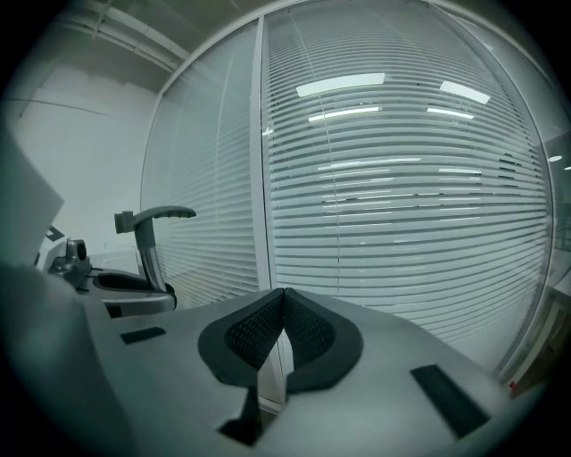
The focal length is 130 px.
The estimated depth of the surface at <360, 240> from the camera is 22.6 centimetres.
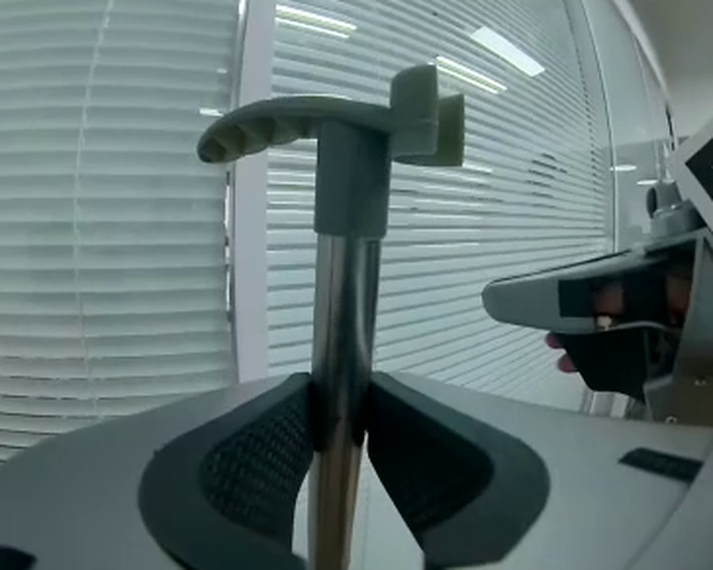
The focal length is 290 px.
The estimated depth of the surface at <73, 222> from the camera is 19.0 centimetres.
